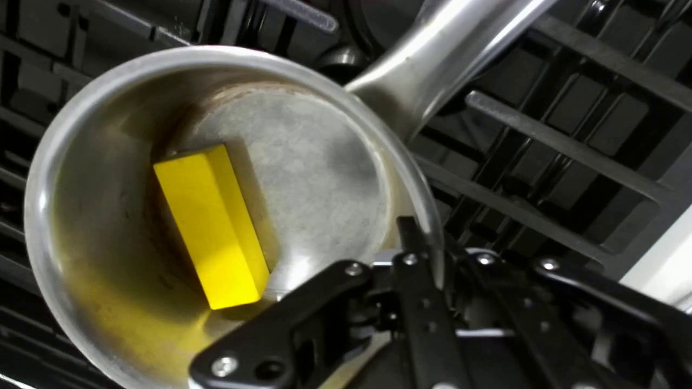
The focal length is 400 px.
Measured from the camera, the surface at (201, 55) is 14.2 cm away.
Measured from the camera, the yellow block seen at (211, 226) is 20.4 cm away.
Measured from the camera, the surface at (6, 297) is 32.8 cm away.
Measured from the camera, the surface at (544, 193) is 28.5 cm away.
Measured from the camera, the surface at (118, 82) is 14.6 cm away.
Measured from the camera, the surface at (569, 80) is 25.7 cm away.
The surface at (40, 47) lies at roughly 26.3 cm from the camera.
